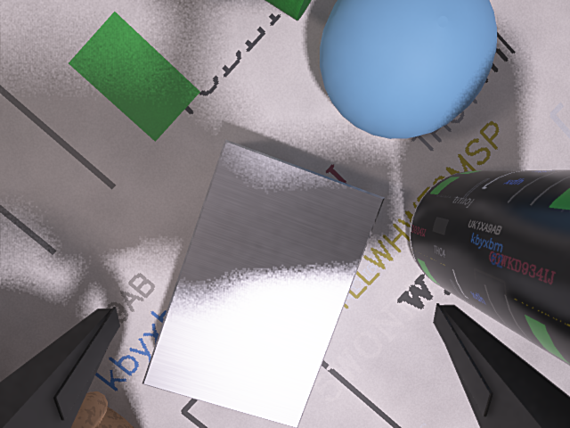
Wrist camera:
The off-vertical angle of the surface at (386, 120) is 26°.
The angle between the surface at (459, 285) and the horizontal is 90°.
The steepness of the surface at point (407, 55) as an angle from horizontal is 23°.
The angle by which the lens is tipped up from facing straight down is 8°.
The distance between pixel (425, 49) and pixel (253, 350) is 116 mm.
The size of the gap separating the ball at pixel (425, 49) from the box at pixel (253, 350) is 20 mm.
